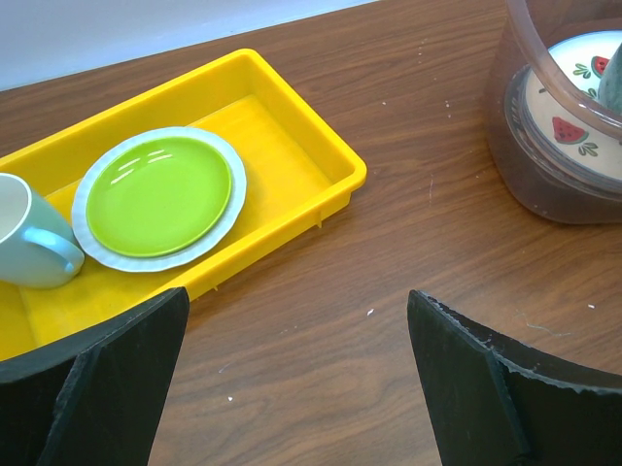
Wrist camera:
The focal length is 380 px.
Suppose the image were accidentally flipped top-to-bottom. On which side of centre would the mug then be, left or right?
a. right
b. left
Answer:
b. left
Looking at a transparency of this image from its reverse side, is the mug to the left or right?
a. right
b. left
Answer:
a. right
